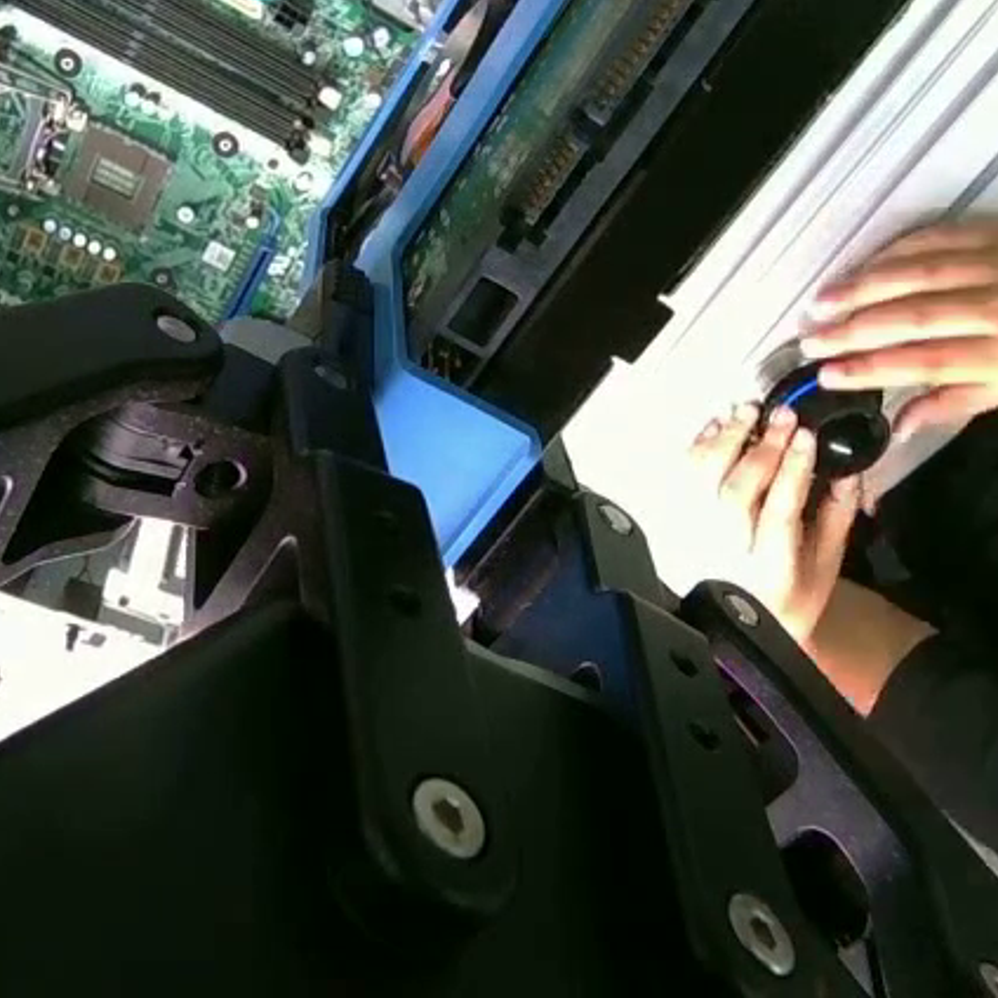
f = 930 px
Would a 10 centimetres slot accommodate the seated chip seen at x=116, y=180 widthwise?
yep

